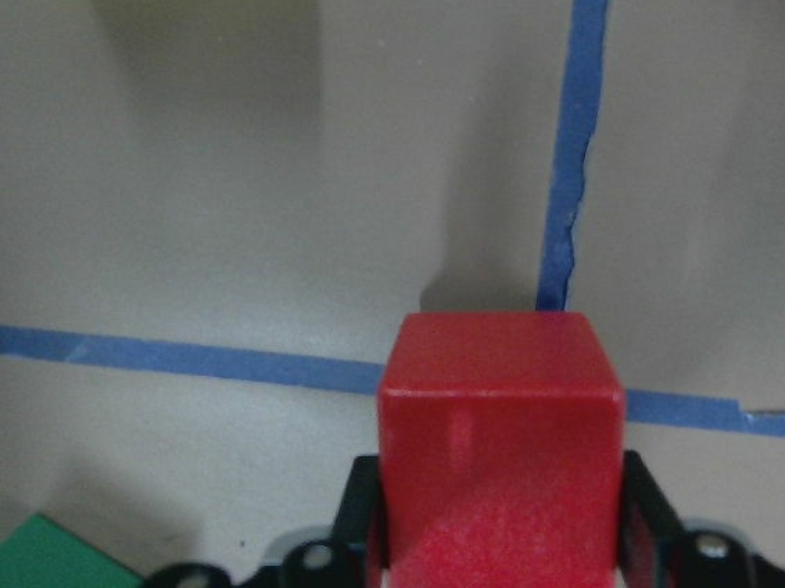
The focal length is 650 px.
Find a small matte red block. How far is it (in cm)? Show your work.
Location: (504, 404)
Edge pixels: (380, 450), (620, 450)
Size in pixels = 620 - 380 = 240 px
Physical size: about 4.9 cm
Distance from the camera = focal length * physical size / size in pixels = 650 * 4.9 / 240 = 13.3 cm
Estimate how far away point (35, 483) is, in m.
0.206
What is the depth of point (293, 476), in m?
0.198
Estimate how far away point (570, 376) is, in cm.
13.6
